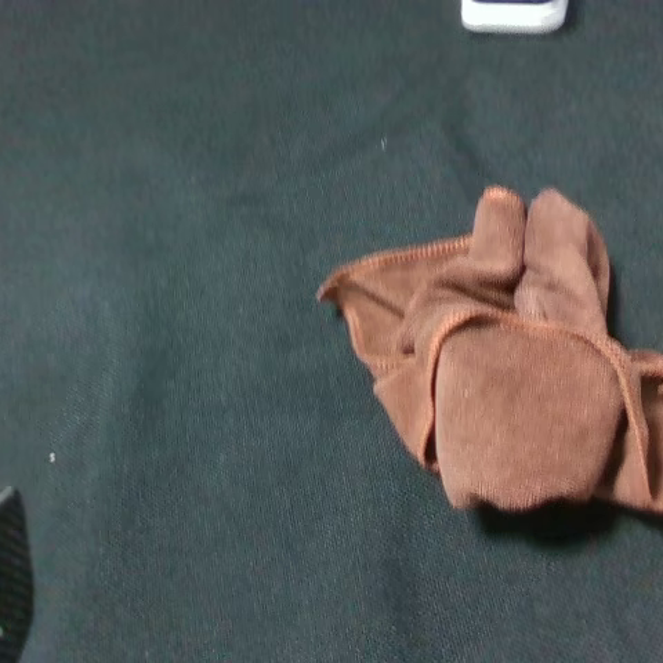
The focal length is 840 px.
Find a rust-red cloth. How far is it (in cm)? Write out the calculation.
Position in the image: (528, 366)
Edges: (418, 460), (607, 312)
Apparent span = √((607 - 418)² + (460 - 312)²) = 240 px
Physical span ≈ 10.2 cm
Distance from the camera = focal length · physical span / apparent span = 840 · 10.2 / 240 = 35.7 cm
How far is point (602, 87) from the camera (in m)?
0.469
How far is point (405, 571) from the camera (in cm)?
35.4
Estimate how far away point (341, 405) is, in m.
0.396
